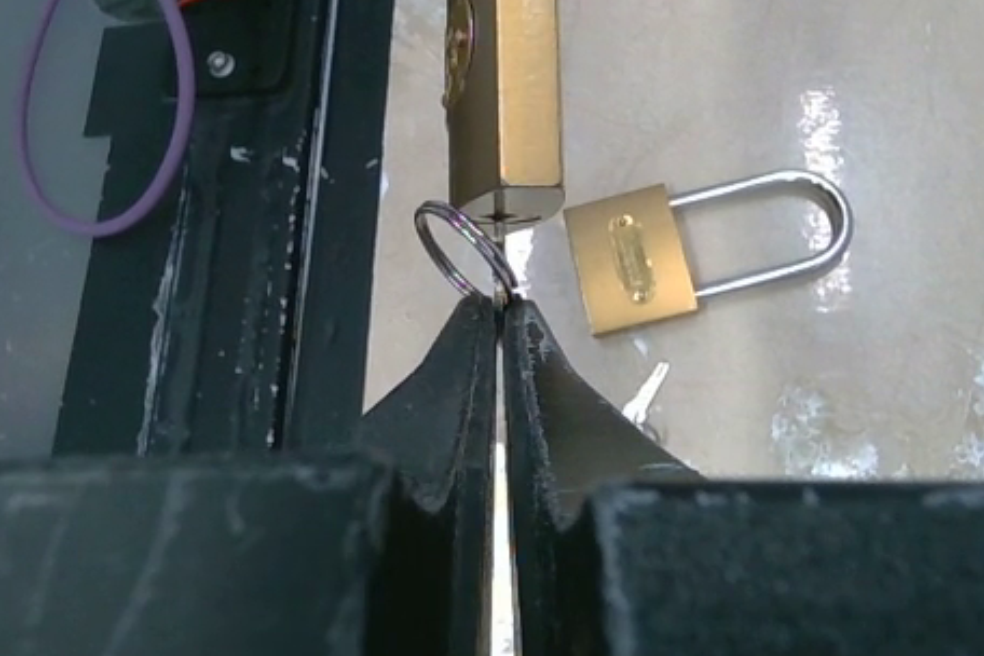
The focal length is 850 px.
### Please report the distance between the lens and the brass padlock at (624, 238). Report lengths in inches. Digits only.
14.0

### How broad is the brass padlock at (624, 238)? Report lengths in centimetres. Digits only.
4.6

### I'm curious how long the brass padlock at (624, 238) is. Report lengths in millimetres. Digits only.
114

